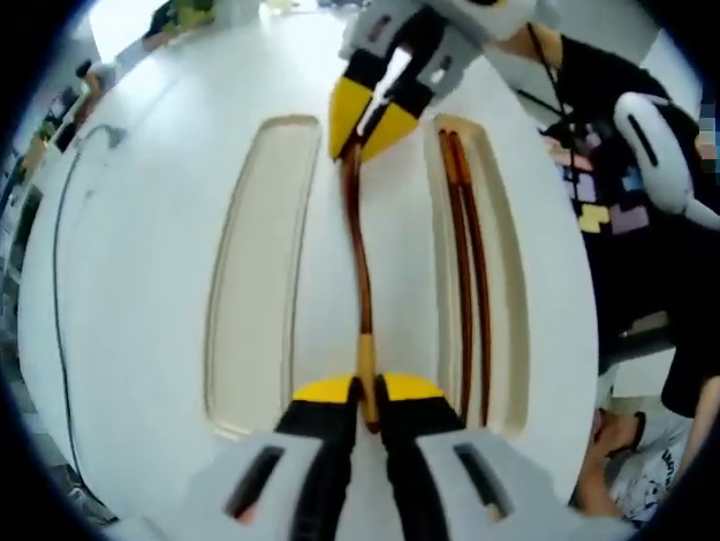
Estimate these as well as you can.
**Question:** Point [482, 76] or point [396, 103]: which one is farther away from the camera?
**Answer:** point [482, 76]

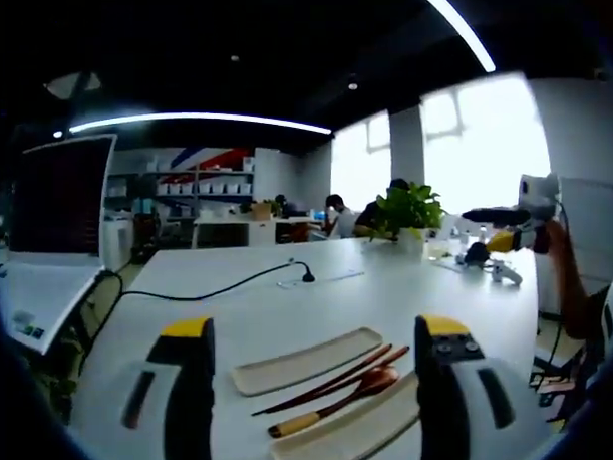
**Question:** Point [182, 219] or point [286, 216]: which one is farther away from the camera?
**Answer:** point [182, 219]

